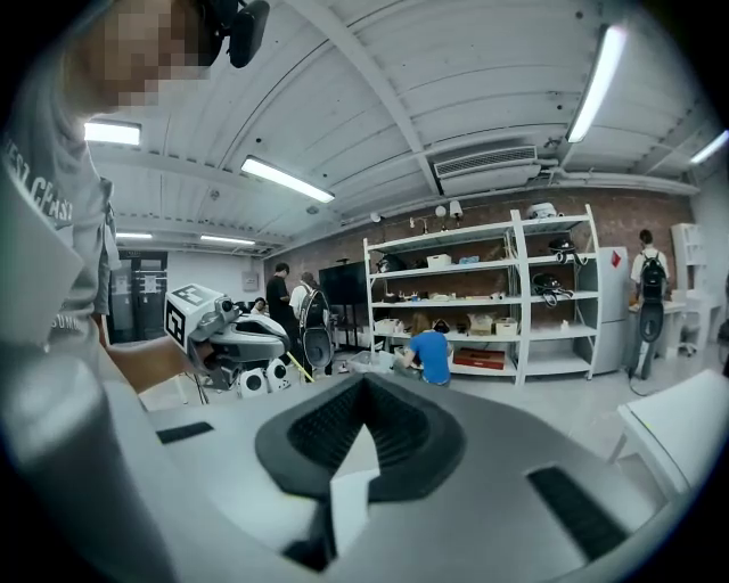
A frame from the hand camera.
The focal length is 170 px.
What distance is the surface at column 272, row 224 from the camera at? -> 334 centimeters
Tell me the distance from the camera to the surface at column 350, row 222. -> 320 centimeters
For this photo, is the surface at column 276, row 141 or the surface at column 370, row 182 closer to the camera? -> the surface at column 276, row 141
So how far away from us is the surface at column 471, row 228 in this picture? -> 165 centimeters
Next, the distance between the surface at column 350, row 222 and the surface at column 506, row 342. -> 325 centimeters
